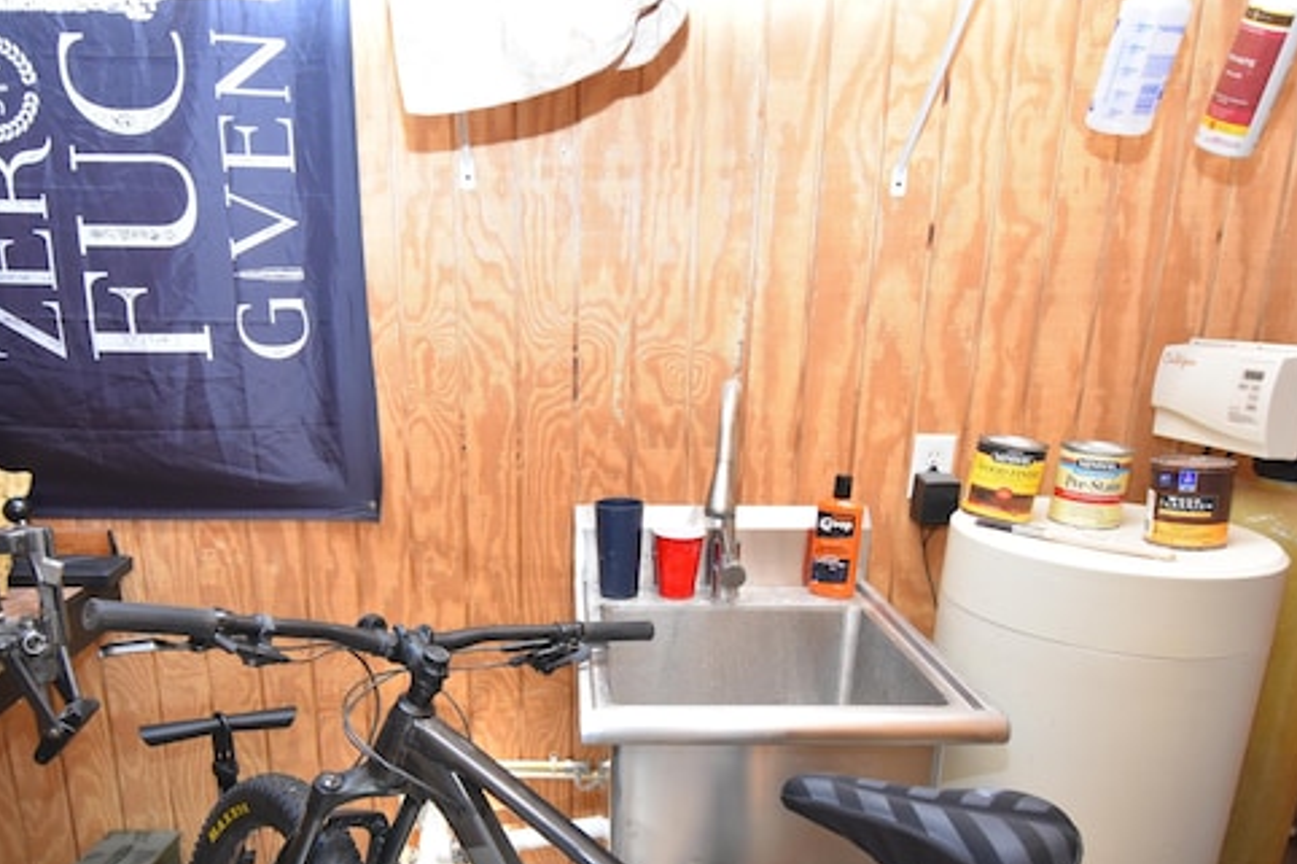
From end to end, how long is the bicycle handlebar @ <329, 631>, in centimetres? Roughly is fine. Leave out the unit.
73

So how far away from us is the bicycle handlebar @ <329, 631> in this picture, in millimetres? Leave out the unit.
1450

